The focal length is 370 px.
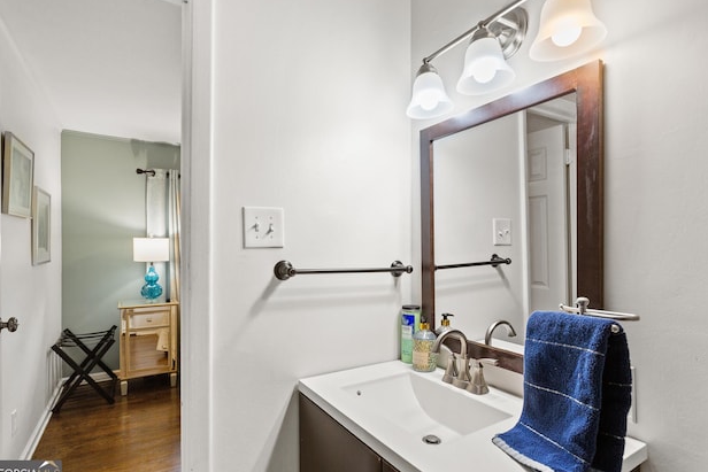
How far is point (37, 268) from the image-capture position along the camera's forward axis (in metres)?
2.54

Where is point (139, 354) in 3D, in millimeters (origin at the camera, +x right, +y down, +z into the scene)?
(-2004, 1109, 3425)

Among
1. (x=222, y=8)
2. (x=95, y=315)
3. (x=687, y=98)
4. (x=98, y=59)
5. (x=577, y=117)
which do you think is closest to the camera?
(x=687, y=98)

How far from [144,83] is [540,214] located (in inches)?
105

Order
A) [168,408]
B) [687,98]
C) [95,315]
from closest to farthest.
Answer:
[687,98]
[168,408]
[95,315]

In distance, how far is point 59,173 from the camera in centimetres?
335

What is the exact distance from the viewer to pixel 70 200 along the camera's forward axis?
347 centimetres

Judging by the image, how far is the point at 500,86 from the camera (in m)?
1.10

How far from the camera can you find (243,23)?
3.75 ft

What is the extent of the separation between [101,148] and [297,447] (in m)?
3.67

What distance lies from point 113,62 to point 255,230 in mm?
1936

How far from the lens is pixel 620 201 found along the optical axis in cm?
84

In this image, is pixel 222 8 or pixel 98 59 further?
pixel 98 59

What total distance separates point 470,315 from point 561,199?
1.59 feet

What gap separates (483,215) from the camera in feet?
3.96

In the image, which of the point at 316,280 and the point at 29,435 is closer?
the point at 316,280

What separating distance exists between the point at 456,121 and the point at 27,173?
250 centimetres

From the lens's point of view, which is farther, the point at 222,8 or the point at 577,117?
the point at 222,8

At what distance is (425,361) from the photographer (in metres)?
1.26

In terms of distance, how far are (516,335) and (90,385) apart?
12.1 ft

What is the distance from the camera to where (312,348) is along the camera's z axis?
123 centimetres

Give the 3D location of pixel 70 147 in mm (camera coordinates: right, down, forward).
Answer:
(-2679, -837, 3486)

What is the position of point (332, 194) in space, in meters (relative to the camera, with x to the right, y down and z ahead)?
(-0.07, -0.15, 1.29)
